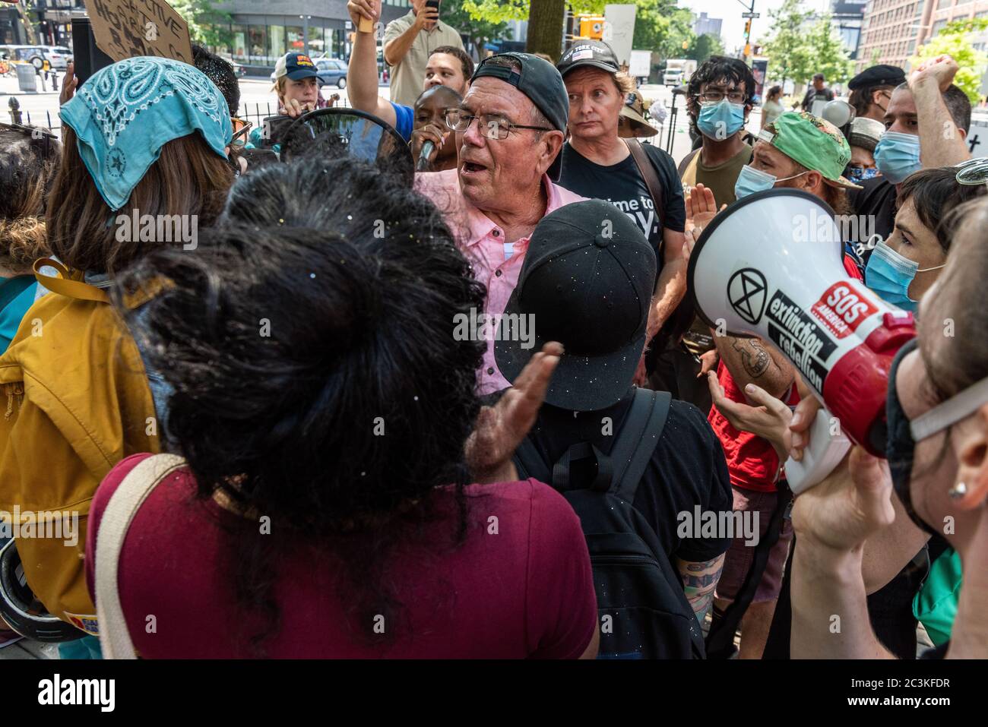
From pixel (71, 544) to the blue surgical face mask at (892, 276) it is 118.6 centimetres.
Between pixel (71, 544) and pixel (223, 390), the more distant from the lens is pixel (71, 544).
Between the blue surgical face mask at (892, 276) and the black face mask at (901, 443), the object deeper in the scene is the blue surgical face mask.
